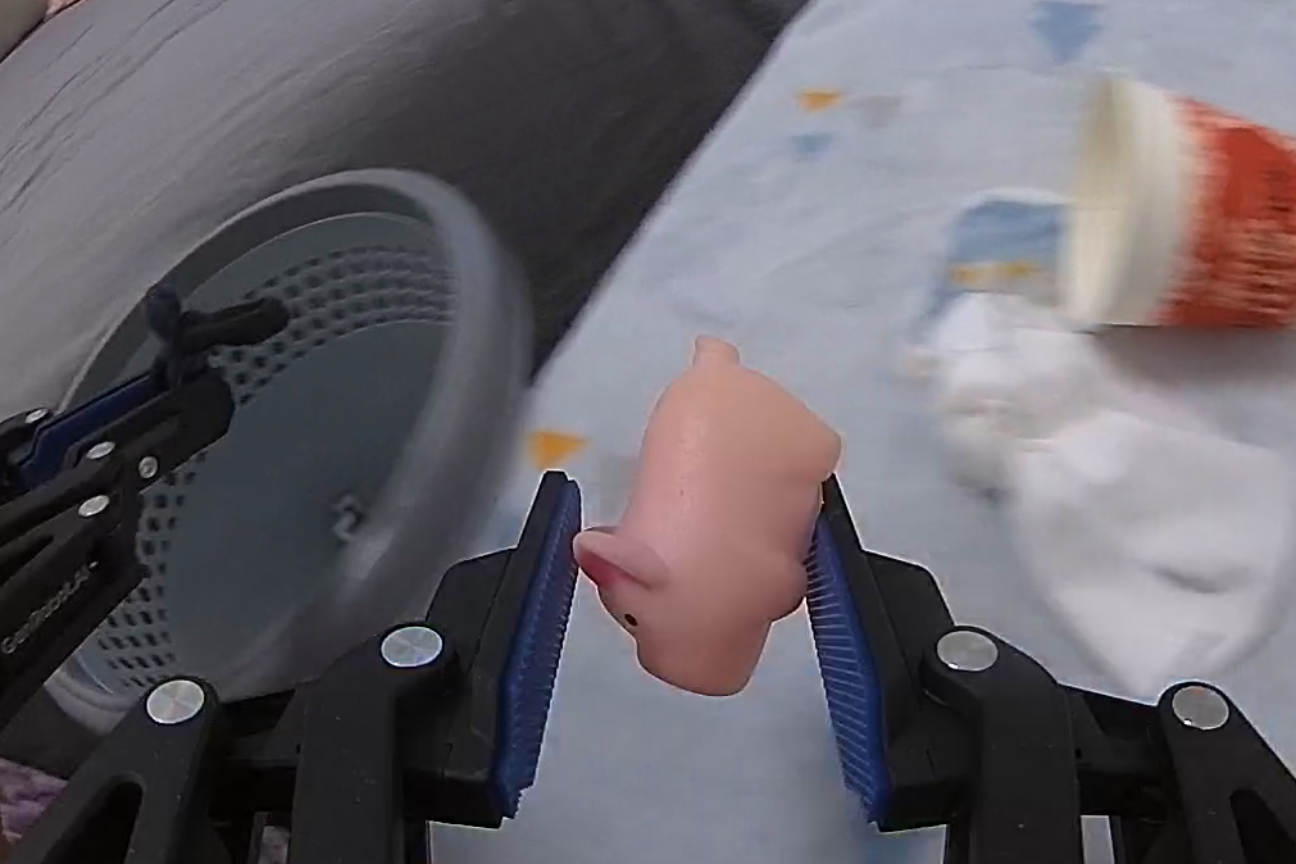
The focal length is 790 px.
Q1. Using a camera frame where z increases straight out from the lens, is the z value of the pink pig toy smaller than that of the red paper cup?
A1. yes

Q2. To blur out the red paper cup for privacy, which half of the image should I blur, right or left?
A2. right

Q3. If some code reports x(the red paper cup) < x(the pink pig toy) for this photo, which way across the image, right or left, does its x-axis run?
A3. left

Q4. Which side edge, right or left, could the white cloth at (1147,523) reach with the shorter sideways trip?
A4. right

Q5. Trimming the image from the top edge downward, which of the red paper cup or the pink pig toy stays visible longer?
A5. the pink pig toy

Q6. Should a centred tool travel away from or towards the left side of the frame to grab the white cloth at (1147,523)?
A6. away from

